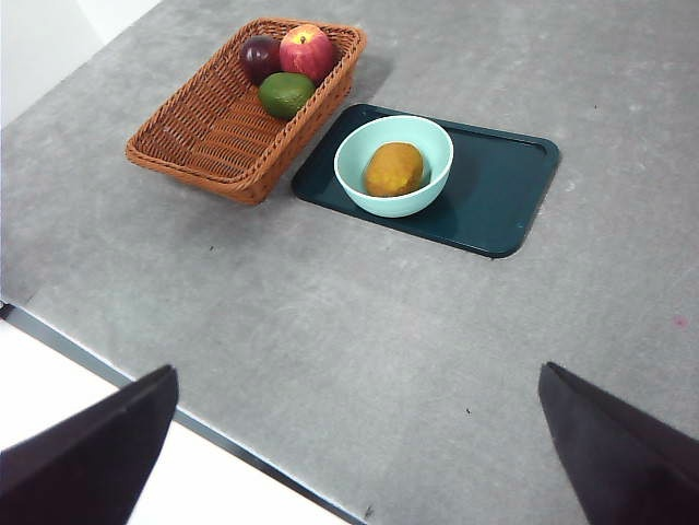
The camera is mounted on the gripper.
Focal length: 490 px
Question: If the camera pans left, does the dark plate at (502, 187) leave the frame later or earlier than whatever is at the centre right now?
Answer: Earlier

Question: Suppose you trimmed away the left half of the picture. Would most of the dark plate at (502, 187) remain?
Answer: Yes

